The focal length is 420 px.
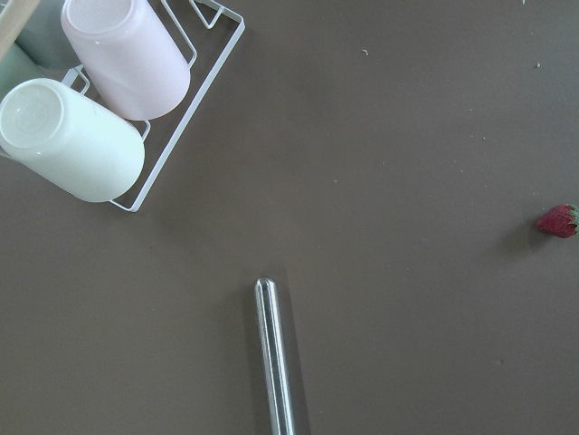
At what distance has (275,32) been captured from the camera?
44.2 cm

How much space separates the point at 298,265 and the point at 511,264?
0.683 feet

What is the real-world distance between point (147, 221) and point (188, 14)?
22.4 centimetres

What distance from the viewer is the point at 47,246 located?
0.426 meters

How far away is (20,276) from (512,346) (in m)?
0.491

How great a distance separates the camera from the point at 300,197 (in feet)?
1.392

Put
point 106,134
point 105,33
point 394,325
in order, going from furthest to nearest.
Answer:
1. point 394,325
2. point 106,134
3. point 105,33

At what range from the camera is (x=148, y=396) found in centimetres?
40.8

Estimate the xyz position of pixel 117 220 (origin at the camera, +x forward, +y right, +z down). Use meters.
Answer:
(0.427, -0.175, 0.001)

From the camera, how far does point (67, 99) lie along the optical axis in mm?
273

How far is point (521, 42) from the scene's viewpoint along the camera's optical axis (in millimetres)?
434

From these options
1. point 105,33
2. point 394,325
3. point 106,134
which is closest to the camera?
point 105,33

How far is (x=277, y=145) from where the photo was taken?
1.411ft

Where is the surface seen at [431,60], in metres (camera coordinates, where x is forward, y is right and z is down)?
(0.434, 0.146, -0.165)

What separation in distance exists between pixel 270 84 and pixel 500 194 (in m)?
0.258

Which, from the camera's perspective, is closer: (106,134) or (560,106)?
(106,134)

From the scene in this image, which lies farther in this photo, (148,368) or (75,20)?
(148,368)

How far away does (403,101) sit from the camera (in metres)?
0.431

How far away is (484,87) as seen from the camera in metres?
0.430

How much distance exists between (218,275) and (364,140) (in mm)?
200

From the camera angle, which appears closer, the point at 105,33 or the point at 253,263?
the point at 105,33

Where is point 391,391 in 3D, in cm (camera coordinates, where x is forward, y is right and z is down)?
(40.3, 9.7, 16.4)

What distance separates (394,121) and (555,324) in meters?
0.252
